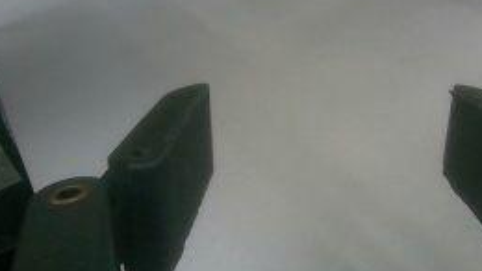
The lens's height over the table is 15.8 centimetres.
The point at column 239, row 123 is 0.0 centimetres above the table.
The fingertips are 7.6 centimetres off the table.
